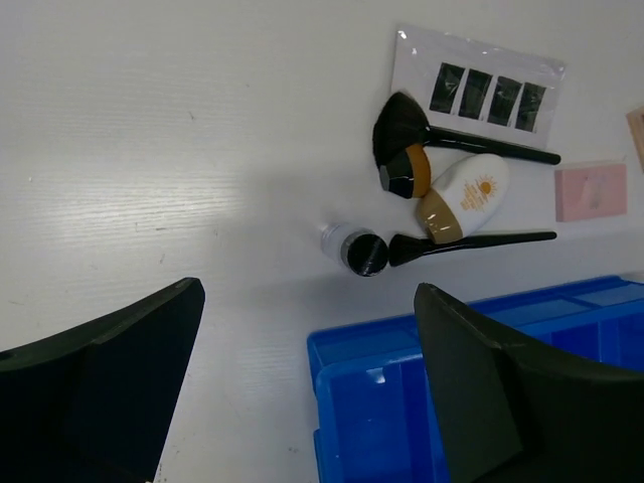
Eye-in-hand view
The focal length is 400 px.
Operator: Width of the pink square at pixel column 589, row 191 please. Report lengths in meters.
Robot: 0.050 m
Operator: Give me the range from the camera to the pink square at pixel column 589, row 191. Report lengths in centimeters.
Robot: 38.5 cm
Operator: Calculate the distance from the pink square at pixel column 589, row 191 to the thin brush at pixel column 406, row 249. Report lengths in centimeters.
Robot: 19.8 cm
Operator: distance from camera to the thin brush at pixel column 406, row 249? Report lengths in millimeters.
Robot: 355 mm
